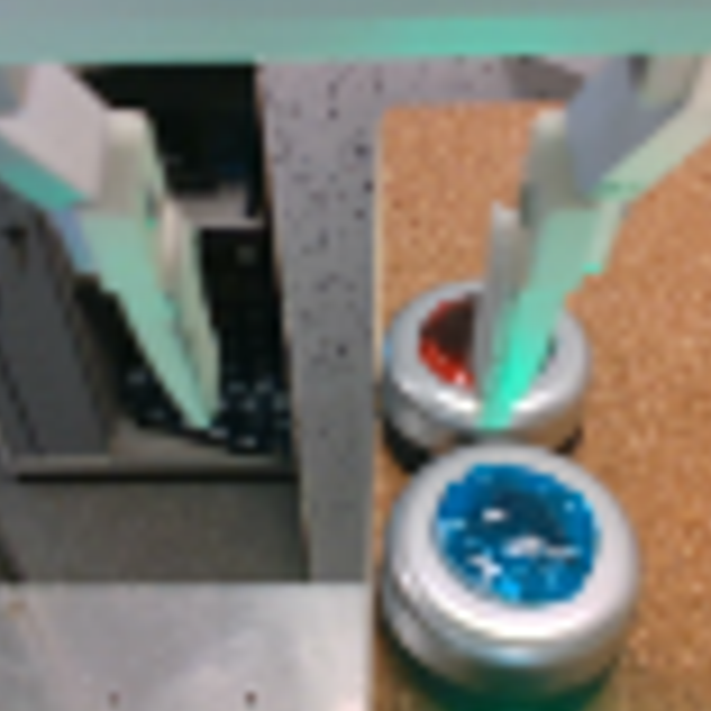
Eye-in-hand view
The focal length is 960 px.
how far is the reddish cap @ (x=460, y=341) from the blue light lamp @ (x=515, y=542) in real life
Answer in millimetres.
The distance is about 75 millimetres.
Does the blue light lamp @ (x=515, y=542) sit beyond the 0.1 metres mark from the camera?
yes
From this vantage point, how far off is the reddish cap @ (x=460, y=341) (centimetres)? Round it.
30 centimetres or so.
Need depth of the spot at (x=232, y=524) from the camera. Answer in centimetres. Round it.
The depth is 169 centimetres.
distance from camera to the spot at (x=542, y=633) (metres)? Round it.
Looks like 0.23 metres.
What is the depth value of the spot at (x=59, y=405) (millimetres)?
Roughly 1640 millimetres.
